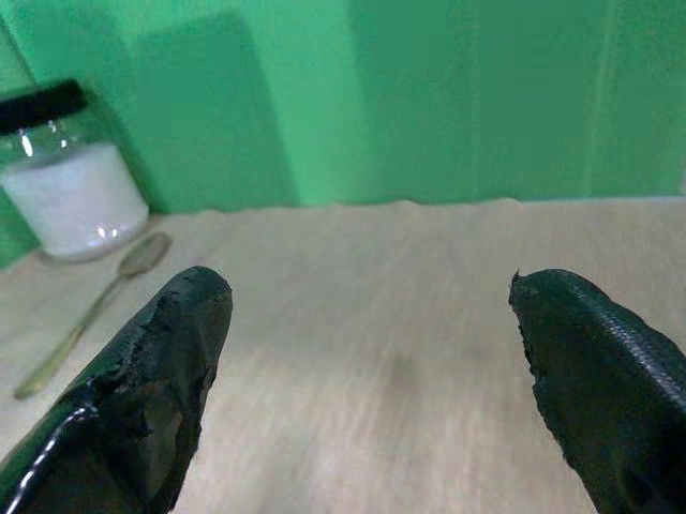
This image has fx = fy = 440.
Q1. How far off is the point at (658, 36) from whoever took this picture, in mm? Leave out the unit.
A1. 261

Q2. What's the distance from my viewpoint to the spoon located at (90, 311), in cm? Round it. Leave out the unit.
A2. 35

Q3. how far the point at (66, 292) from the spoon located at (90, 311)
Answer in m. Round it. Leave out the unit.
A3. 0.06

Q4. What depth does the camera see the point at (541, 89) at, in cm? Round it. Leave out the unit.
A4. 30

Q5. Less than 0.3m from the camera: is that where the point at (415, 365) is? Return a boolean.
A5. True

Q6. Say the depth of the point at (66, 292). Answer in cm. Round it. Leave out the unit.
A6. 39

